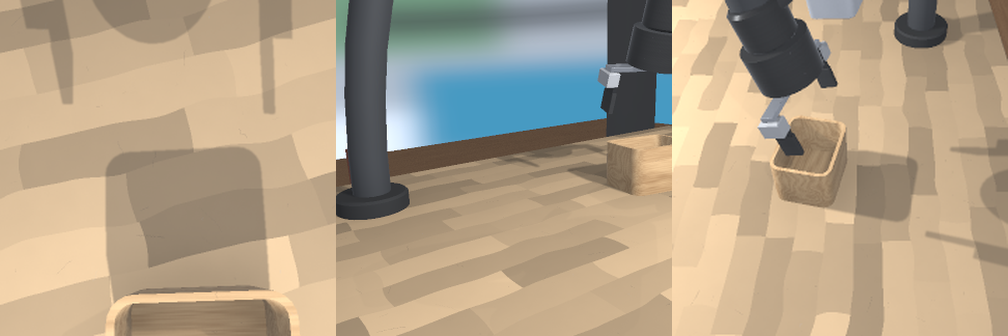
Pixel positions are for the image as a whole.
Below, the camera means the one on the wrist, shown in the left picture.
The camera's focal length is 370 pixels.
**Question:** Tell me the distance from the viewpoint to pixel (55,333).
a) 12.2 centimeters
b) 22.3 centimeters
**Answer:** b

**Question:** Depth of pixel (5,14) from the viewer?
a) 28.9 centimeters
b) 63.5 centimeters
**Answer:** a

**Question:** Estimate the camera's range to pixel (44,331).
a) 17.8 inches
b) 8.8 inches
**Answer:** b

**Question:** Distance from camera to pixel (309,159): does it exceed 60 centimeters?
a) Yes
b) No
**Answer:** b

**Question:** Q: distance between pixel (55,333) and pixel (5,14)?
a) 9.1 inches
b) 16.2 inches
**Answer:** a

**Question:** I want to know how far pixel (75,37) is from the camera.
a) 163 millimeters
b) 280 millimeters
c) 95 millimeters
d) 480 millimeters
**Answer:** b

